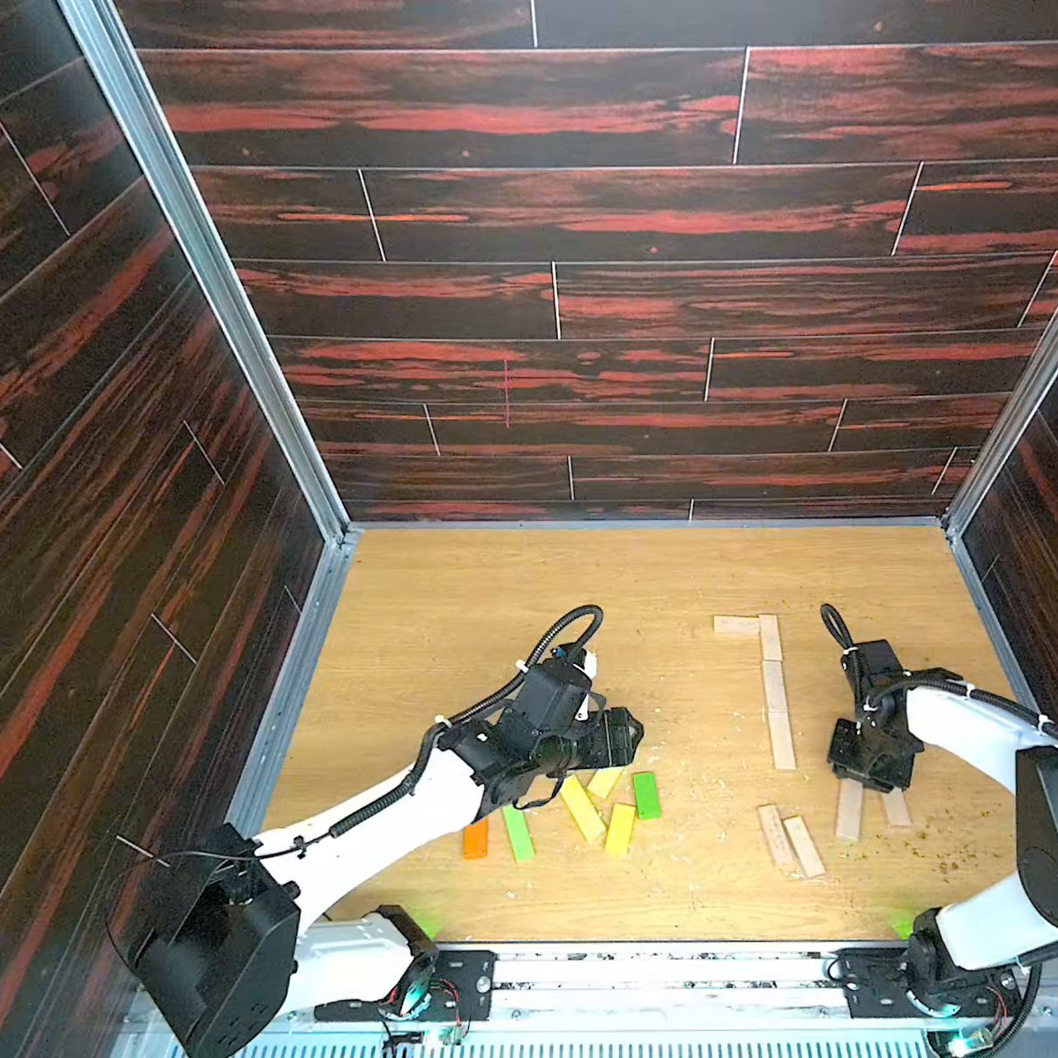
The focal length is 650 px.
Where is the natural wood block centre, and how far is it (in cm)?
(778, 701), 98.1 cm
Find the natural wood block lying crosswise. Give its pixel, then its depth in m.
(724, 624), 1.060 m
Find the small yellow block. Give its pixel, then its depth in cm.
(619, 835), 85.1 cm
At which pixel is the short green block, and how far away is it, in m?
(646, 783), 0.900 m
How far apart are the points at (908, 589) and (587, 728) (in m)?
0.693
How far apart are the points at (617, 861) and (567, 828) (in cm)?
8.0
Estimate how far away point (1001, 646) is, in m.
1.101
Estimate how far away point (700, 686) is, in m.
0.997
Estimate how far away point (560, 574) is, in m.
1.154
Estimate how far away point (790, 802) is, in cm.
89.5
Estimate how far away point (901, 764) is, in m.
0.817
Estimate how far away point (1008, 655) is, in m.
1.090
